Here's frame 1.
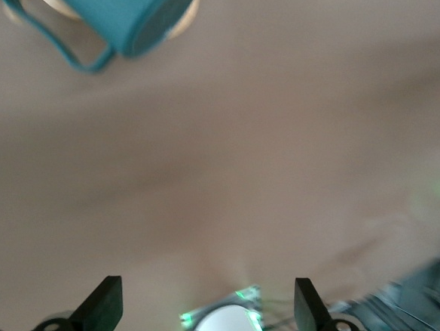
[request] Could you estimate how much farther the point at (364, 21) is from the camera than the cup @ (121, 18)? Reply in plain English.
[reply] Depth-wise, the point at (364, 21) exceeds the cup @ (121, 18) by 298 mm.
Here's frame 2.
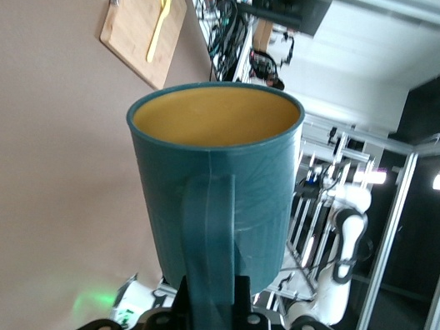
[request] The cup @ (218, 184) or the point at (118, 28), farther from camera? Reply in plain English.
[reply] Of the cup @ (218, 184) and the point at (118, 28), the one sitting further away is the point at (118, 28).
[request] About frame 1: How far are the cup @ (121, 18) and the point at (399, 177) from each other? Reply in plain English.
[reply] The cup @ (121, 18) and the point at (399, 177) sit about 768 mm from each other.
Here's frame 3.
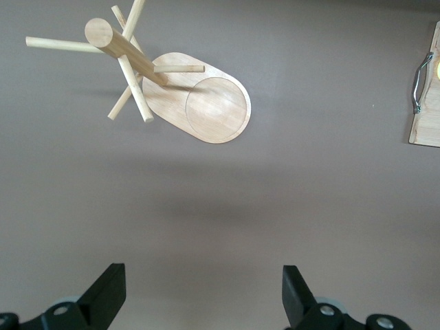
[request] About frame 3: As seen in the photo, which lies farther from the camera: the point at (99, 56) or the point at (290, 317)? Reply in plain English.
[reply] Seen from the camera, of the point at (99, 56) and the point at (290, 317) the further one is the point at (99, 56).
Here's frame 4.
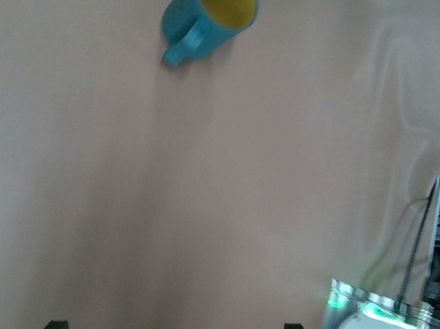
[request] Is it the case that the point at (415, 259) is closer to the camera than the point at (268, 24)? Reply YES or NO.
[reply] NO
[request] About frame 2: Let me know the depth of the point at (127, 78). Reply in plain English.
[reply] The camera depth at the point at (127, 78) is 692 mm.
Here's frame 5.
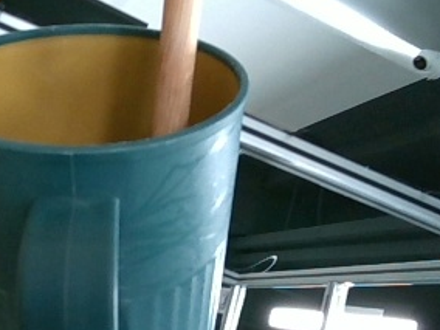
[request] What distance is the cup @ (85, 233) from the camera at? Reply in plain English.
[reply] The cup @ (85, 233) lies at roughly 101 mm from the camera.
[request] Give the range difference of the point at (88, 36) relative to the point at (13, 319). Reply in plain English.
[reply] Seen from the camera, the point at (88, 36) lies further off than the point at (13, 319) by about 44 mm.
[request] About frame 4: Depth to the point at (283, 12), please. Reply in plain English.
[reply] The camera sees the point at (283, 12) at a depth of 570 mm.
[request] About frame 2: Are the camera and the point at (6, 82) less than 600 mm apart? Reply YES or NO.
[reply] YES
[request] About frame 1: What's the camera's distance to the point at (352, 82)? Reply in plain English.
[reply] The camera is separated from the point at (352, 82) by 587 mm.
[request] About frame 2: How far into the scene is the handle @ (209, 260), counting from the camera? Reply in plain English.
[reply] Looking through the camera, the handle @ (209, 260) is about 105 mm away.
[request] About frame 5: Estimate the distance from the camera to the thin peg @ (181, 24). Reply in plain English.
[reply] Looking through the camera, the thin peg @ (181, 24) is about 148 mm away.
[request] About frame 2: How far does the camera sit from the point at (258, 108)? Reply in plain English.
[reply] The point at (258, 108) is at a depth of 171 mm.
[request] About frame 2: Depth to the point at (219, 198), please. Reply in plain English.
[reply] The camera is separated from the point at (219, 198) by 106 mm.
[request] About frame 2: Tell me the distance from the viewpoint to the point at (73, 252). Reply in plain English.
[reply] The depth of the point at (73, 252) is 687 mm.
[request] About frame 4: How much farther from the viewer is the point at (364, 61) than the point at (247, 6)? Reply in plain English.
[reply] The distance from the camera to the point at (364, 61) minus the distance to the point at (247, 6) comes out to 242 mm.
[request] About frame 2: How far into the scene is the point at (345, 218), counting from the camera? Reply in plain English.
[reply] Judging by eye, the point at (345, 218) is 1255 mm from the camera.
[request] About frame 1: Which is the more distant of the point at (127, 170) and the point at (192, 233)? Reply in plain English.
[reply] Checking the point at (127, 170) against the point at (192, 233), the farther from the camera turns out to be the point at (192, 233).
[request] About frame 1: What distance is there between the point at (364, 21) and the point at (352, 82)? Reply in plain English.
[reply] The estimated distance from the point at (352, 82) to the point at (364, 21) is 110 mm.
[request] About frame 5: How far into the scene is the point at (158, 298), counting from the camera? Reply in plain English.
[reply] Looking through the camera, the point at (158, 298) is about 124 mm away.
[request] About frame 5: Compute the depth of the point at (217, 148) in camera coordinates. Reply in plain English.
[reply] The depth of the point at (217, 148) is 117 mm.
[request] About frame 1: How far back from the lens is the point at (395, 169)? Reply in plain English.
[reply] The distance from the camera to the point at (395, 169) comes out to 737 mm.
